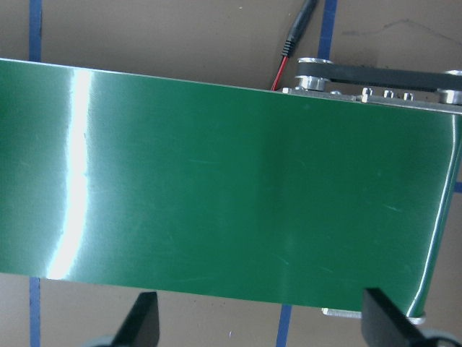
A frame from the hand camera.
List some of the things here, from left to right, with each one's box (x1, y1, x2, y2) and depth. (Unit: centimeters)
green conveyor belt: [0, 60, 462, 316], 23.5 cm
black power cable: [271, 0, 318, 90], 27.4 cm

